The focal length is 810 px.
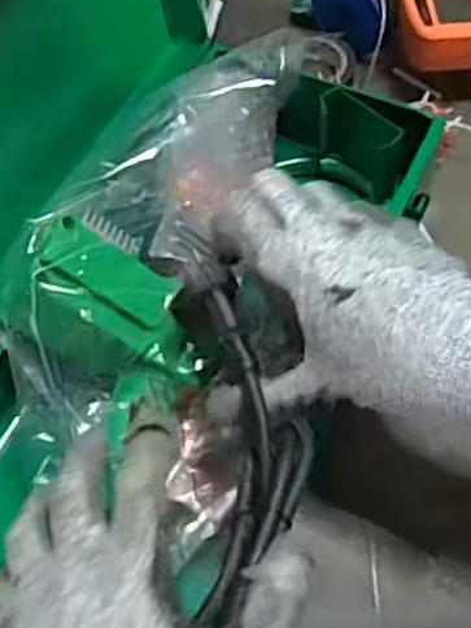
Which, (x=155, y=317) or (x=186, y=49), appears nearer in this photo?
(x=155, y=317)

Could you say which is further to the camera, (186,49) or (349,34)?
(349,34)

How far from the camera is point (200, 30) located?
497 mm

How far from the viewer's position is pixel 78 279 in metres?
0.374

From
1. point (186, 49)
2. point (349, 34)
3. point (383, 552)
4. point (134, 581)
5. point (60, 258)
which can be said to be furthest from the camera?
point (349, 34)

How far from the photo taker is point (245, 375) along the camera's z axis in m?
0.357

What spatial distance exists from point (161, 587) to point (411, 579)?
6.31 inches

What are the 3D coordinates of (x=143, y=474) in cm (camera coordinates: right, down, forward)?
(-3.5, 6.1, 31.7)

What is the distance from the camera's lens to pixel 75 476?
332 millimetres

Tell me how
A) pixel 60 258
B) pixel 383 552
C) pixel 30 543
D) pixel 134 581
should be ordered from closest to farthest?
1. pixel 134 581
2. pixel 30 543
3. pixel 60 258
4. pixel 383 552

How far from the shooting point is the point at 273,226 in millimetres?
348

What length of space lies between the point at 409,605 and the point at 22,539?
19.0cm

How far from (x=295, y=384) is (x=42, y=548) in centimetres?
12.2

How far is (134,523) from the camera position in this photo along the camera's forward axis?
306 millimetres

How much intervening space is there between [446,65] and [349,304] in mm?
263

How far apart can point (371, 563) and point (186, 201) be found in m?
0.211

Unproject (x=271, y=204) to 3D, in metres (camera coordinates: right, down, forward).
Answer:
(0.016, -0.048, 0.357)

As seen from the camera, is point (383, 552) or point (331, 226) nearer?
point (331, 226)

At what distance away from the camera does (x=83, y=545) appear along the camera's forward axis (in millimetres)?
309

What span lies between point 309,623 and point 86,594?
0.142 metres

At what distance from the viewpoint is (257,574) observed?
0.307 meters

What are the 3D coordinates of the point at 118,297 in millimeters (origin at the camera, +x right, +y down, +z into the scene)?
(-56, -8, 388)

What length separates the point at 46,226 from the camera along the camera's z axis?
37.5 centimetres
